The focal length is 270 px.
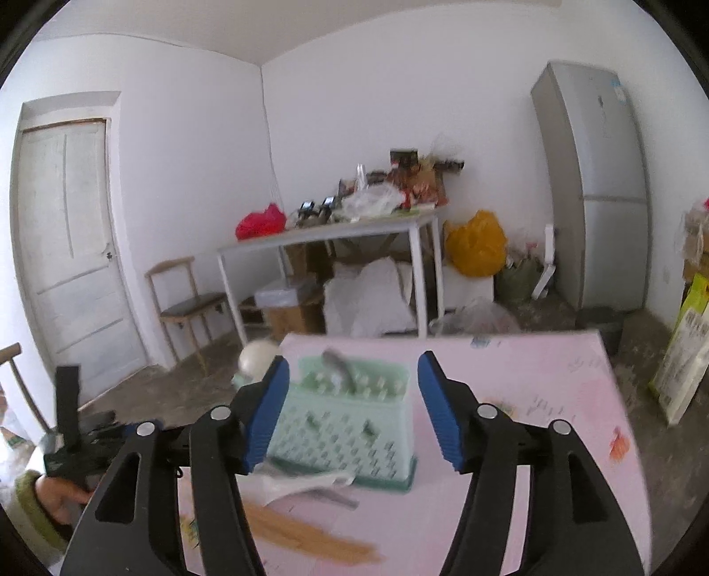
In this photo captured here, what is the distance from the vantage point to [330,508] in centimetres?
22.8

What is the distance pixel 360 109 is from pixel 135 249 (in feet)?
6.862

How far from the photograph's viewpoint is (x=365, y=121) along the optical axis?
6.600ft

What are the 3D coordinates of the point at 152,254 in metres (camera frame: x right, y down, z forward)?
(-1.352, -0.260, 1.481)

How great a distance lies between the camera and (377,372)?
0.263m

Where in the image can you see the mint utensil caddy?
(341,426)

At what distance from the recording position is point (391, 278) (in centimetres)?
161.6

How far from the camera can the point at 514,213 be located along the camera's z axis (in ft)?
5.791

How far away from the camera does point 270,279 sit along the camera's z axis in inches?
94.46

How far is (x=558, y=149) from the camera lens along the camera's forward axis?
1248mm

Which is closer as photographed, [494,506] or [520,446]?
[494,506]

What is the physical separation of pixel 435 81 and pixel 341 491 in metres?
2.509

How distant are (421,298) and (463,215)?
1.262m

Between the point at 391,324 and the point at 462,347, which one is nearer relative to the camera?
the point at 462,347

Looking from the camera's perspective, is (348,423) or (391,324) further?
(391,324)

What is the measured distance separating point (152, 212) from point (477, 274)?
222.4 cm

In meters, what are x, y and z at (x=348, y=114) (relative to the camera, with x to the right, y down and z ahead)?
(-0.032, -1.592, 2.050)

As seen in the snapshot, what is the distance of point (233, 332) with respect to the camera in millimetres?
2048
